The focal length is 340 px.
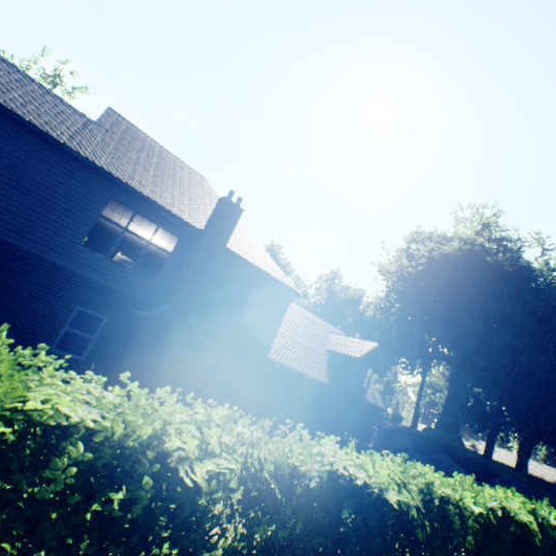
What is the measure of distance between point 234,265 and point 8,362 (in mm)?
12240

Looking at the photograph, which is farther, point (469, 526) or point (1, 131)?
point (1, 131)

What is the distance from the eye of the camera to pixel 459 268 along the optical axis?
3677 cm

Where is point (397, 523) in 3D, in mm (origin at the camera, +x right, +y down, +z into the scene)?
(2295, 4669, 6344)

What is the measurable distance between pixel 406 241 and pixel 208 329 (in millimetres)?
48919

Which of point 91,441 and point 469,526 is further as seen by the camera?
point 469,526

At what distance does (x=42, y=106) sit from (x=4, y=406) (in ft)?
42.0

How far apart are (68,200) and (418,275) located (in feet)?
136

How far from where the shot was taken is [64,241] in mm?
11311

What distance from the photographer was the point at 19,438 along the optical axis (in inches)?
115

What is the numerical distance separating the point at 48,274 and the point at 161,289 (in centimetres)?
353

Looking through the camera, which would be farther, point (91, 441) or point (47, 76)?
point (47, 76)

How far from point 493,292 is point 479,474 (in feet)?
66.5

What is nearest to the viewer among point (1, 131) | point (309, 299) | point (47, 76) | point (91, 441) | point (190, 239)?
point (91, 441)

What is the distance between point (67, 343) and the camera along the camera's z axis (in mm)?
11715

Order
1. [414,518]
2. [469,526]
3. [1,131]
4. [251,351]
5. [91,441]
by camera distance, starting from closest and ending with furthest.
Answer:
[91,441]
[414,518]
[469,526]
[1,131]
[251,351]

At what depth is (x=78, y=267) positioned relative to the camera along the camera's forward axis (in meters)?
11.6

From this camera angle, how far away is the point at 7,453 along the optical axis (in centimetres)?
273

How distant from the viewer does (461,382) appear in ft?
145

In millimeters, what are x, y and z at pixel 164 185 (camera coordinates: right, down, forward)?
(-4710, -3885, 14382)

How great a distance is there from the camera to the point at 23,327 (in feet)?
35.4

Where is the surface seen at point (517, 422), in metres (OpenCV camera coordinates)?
(35.29, 21.22, 47.42)

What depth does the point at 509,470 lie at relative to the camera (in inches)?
1121
